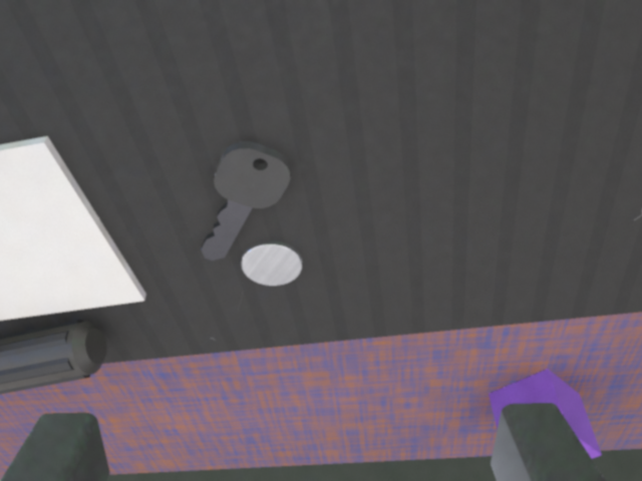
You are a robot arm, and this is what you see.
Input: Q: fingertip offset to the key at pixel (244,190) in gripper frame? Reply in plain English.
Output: 0.6 in to the left, 0.3 in up and 3.3 in forward in the hand's frame.
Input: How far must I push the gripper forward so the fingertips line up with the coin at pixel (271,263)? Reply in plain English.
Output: Around 3.6 in to go.
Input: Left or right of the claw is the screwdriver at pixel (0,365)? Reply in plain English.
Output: Should be left.
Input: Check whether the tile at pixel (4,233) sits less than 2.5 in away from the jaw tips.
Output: No
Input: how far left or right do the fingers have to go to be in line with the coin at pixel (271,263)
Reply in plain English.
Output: For the coin at pixel (271,263): 0.3 in to the left.
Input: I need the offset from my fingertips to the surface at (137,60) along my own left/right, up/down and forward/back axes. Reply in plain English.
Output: Go 1.5 in to the left, 1.8 in up and 3.0 in forward.
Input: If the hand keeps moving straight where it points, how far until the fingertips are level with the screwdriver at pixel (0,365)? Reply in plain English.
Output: 3.6 in along the approach axis.
